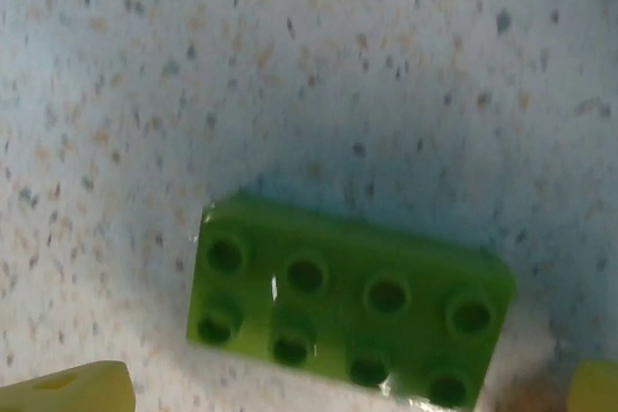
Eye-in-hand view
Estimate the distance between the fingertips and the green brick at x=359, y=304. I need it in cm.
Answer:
Approximately 1.9 cm.
